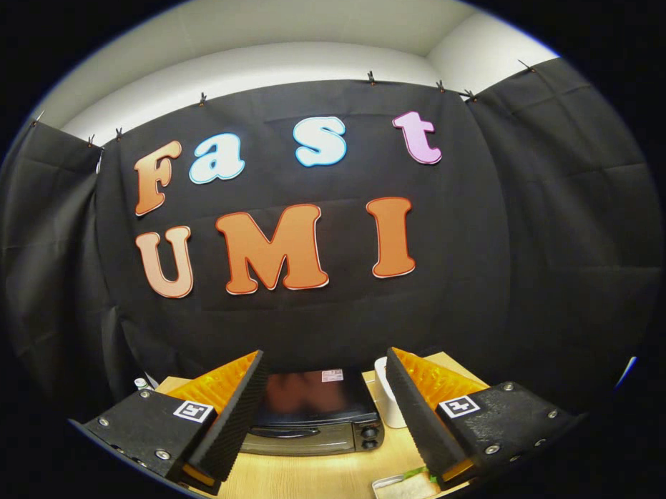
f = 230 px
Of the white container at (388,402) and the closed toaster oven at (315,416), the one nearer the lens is the closed toaster oven.
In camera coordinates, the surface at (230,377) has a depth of 9.8 cm.
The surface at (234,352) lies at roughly 73.8 cm from the camera.
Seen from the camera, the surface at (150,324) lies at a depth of 73.4 cm.
